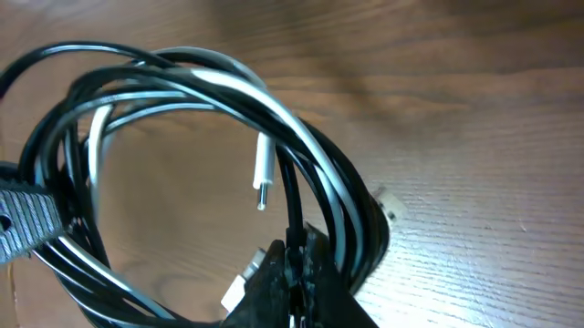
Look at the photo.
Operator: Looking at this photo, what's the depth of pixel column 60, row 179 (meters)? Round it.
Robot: 0.11m
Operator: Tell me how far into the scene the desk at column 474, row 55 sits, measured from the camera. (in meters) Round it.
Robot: 0.20m
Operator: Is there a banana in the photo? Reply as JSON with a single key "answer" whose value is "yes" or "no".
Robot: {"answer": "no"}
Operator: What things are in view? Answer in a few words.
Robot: Looped black and white cables, white connectors, a grey gripper part, a brown wooden surface
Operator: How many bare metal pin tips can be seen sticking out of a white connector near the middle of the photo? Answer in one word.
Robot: One
